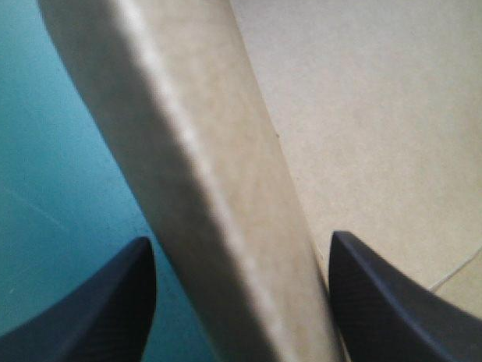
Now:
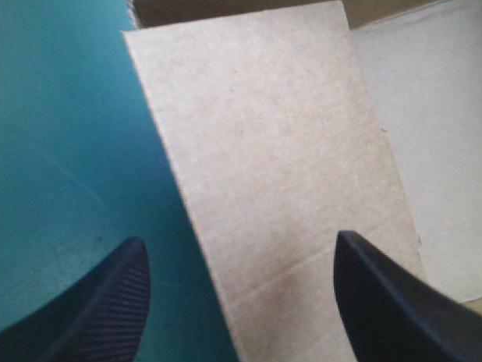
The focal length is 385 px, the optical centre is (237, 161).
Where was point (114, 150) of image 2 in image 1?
[75, 190]
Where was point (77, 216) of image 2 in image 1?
[49, 241]
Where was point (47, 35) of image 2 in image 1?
[24, 116]
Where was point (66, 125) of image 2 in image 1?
[39, 177]
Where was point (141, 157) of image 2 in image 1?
[95, 193]
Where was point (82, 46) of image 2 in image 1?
[49, 121]
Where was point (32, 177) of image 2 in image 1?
[14, 216]
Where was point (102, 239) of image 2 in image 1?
[69, 257]
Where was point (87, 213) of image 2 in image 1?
[57, 238]
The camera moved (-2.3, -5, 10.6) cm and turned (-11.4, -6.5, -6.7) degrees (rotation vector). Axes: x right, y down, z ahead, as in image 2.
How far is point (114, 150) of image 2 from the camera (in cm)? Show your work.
Match in image 1: (75, 190)
Lens distortion: small
Corrected for the turn = (75, 190) rotated by (11.4, 6.5, 6.7) degrees = (125, 97)
Disparity in y = 97 - 150 = -53 px
Pixels from centre = 97 - 161 = -64 px
Depth = (focal length × move down - pixels from centre × move ahead) / disparity = (385 × (-5) - (-64) × 10.6) / (-53) = (-1925 - (-678.4)) / (-53) = -1246.6 / (-53) = 23.5 cm
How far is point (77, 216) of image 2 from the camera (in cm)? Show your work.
Match in image 1: (49, 241)
Lens distortion: small
Corrected for the turn = (49, 241) rotated by (11.4, 6.5, 6.7) degrees = (100, 143)
Disparity in y = 143 - 216 = -73 px
Pixels from centre = 143 - 161 = -18 px
Depth = (focal length × move down - pixels from centre × move ahead) / disparity = (385 × (-5) - (-18) × 10.6) / (-73) = (-1925 - (-190.8)) / (-73) = -1734.2 / (-73) = 23.8 cm
